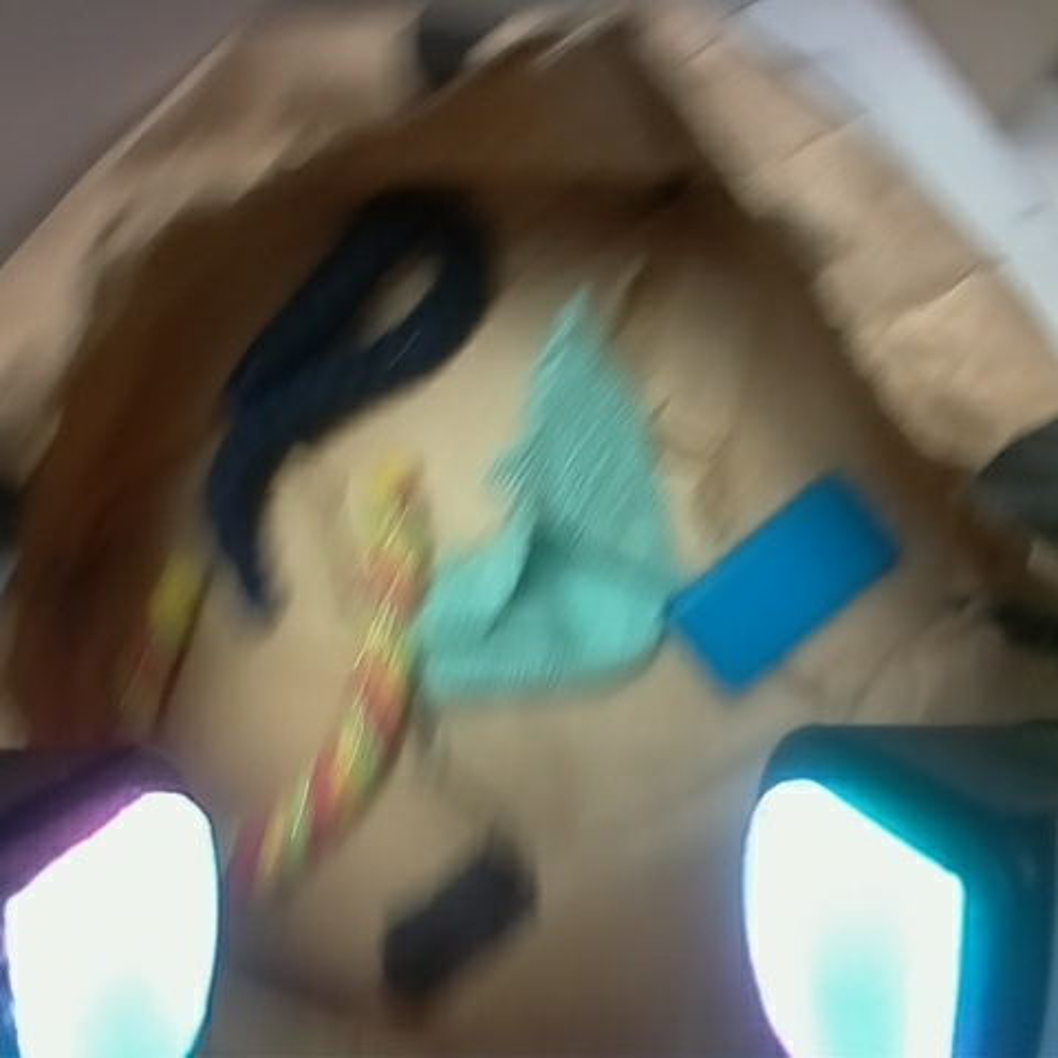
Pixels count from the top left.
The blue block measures three centimetres across.
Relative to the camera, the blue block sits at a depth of twenty centimetres.
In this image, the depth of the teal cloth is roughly twenty centimetres.
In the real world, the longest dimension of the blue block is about six centimetres.
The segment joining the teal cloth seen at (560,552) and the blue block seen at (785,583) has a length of six centimetres.
